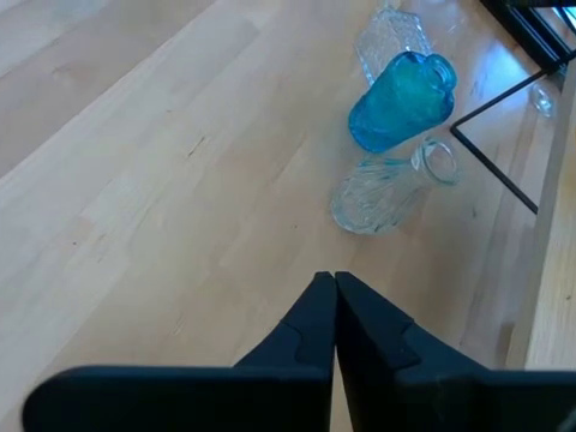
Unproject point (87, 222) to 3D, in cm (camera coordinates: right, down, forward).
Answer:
(-13.1, 0.4, 25.5)

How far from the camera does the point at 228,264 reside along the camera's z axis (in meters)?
0.29

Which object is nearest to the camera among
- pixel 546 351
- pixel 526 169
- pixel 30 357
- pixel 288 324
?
pixel 288 324

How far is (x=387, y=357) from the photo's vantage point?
61mm

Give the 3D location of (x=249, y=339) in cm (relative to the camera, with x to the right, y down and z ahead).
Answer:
(-2.8, 8.9, 27.9)

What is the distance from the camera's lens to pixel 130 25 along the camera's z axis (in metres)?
0.31

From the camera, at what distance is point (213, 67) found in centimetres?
33.1

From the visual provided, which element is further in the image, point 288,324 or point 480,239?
point 480,239

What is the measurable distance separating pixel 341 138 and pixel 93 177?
0.22 metres

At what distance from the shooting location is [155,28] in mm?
318

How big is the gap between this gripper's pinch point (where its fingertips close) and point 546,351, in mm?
161

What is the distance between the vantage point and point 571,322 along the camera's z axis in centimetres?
21.5

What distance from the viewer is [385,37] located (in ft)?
1.32

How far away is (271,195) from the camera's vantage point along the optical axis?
0.32m

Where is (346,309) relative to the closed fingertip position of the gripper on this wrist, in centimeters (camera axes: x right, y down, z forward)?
(0.0, 0.0, -2.6)

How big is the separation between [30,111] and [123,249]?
110 mm

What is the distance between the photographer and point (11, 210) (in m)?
0.24

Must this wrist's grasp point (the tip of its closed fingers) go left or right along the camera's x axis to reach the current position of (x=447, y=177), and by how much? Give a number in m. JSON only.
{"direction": "right", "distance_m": 0.096}

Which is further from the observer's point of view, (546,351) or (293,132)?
(293,132)

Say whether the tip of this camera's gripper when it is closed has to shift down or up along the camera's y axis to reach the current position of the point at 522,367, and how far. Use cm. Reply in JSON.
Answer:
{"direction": "down", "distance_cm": 5.6}

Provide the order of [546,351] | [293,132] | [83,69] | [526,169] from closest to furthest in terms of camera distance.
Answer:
[546,351]
[83,69]
[293,132]
[526,169]

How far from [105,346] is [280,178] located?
0.588 ft

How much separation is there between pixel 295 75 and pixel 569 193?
24.5 centimetres

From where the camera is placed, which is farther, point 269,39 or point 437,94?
point 269,39

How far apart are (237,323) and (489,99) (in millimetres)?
443

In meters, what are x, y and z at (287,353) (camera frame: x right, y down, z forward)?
(0.000, 0.022, 0.061)

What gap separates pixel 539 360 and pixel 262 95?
0.28m
